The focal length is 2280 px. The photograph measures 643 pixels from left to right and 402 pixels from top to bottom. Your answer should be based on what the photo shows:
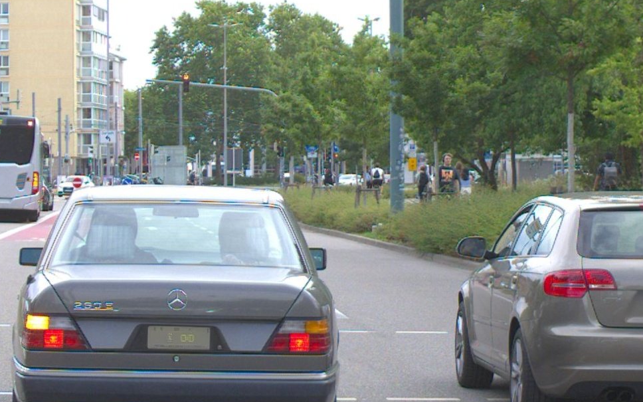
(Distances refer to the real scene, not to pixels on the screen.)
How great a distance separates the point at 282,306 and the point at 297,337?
17 centimetres

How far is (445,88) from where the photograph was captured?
4558cm

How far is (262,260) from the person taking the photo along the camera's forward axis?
11451 millimetres

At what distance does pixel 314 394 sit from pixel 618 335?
271 centimetres

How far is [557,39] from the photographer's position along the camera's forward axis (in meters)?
31.5

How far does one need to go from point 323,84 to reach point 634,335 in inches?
2391

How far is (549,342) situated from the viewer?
44.3 ft

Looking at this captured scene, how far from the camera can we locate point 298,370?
10567mm

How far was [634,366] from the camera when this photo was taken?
1263 cm

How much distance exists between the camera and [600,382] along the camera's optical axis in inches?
500

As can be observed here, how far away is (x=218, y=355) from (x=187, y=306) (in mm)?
264

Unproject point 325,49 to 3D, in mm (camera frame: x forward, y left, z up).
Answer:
(73500, -129, 4846)

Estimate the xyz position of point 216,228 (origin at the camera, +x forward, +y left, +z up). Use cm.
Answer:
(1080, 50, -13)

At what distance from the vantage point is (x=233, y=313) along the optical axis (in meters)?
10.6

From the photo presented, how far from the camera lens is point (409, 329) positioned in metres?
21.5

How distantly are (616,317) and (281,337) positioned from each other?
281cm

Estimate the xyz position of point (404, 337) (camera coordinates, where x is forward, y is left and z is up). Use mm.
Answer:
(20602, -747, -1219)

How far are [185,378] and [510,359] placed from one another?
4.96 meters
